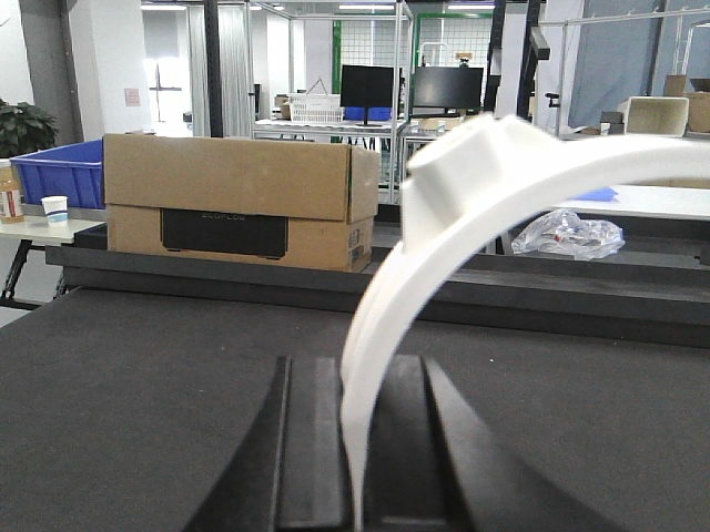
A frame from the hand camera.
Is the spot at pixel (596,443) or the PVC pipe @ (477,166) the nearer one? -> It's the PVC pipe @ (477,166).
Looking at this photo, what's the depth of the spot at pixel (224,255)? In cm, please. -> About 100.4 cm.
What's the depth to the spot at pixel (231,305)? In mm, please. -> I'd say 990 mm.
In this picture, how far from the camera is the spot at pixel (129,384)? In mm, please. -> It's about 731 mm away.
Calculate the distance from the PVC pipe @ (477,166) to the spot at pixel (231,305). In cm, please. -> Approximately 93.9 cm.
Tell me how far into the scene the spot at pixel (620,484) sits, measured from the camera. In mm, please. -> I'd estimate 565 mm.
